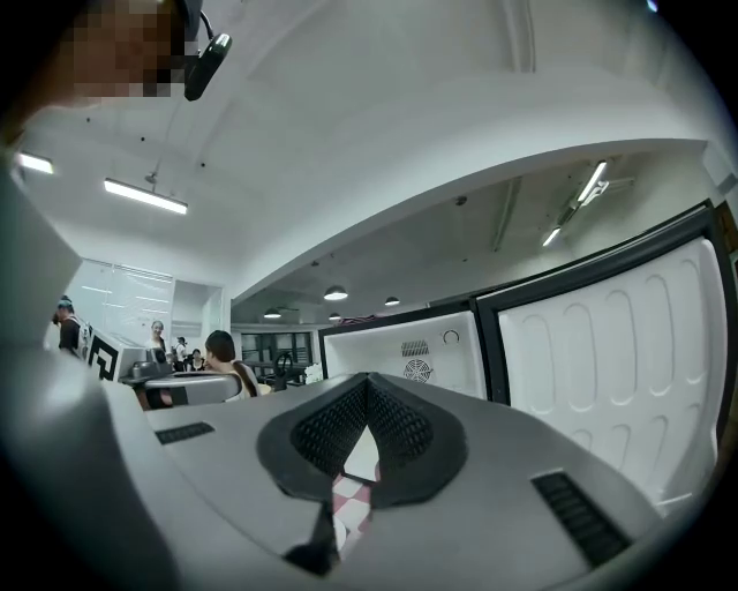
Please compare point (405, 162) and point (296, 396) and say which is nearer to the camera.

point (296, 396)

What is the distance between the camera and point (466, 146)? Measure in m.

~1.091 metres

How far does point (353, 365) sit from point (444, 373)? Measure in m.

~0.285 metres

What's the range from the camera to point (353, 365)? Measure in m.

~0.528 metres

